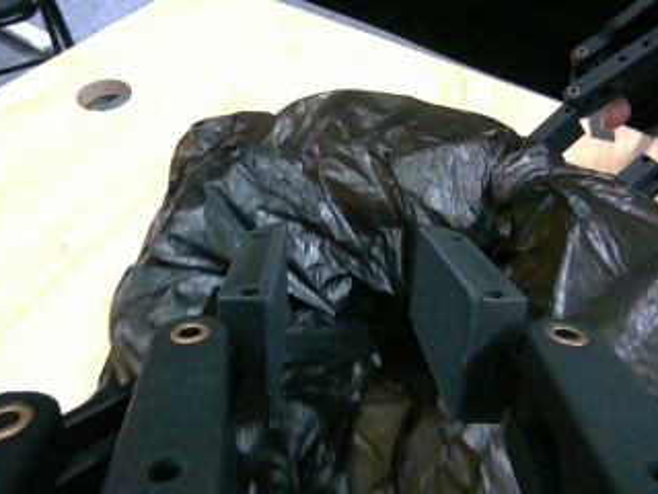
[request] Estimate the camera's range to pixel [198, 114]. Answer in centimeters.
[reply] about 40.5 centimeters
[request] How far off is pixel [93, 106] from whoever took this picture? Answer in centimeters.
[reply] about 39.9 centimeters
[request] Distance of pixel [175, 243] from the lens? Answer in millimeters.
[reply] about 149 millimeters
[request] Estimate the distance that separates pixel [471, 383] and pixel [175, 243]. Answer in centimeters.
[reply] about 10.6 centimeters
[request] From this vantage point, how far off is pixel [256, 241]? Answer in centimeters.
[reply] about 9.9 centimeters
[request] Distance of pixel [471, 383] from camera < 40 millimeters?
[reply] no
